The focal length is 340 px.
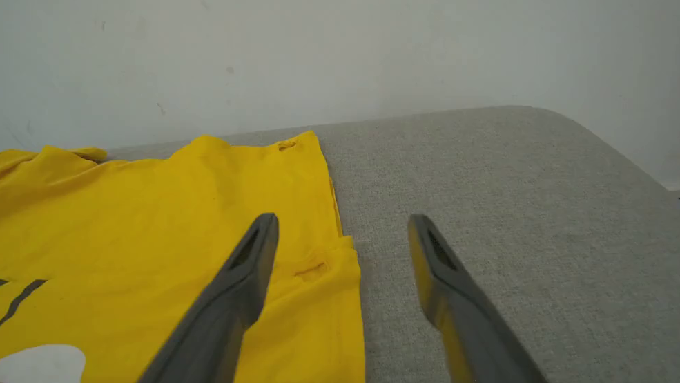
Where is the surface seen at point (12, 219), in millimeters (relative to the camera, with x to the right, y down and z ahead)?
(-286, 25, 292)

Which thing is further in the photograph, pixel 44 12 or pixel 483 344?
pixel 44 12

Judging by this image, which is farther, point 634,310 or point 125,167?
point 125,167

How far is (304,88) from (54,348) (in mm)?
420

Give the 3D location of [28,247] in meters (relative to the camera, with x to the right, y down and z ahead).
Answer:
(-0.243, 0.043, 0.262)

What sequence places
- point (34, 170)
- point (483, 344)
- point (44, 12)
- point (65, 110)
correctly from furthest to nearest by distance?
1. point (65, 110)
2. point (44, 12)
3. point (34, 170)
4. point (483, 344)

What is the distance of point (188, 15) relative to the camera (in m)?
0.444

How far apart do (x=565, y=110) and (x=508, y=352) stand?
24.37 inches

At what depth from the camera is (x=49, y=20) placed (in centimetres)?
43.9

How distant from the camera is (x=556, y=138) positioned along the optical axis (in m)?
0.357

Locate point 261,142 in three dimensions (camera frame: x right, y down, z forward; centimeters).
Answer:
(-9.2, -5.7, 39.6)

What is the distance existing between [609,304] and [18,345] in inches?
13.75

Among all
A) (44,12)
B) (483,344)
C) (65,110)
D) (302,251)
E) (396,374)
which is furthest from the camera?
(65,110)

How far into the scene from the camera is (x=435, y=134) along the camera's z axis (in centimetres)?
37.4

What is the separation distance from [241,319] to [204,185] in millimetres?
242

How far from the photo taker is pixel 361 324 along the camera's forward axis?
191 millimetres

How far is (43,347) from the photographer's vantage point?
193mm

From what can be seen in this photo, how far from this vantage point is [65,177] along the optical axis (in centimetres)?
32.7

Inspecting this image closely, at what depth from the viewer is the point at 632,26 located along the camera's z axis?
1.537 feet

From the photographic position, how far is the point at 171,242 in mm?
255

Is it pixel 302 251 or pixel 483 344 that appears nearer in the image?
pixel 483 344

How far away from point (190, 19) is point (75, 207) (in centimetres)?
28.8

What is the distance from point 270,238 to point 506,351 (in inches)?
2.47
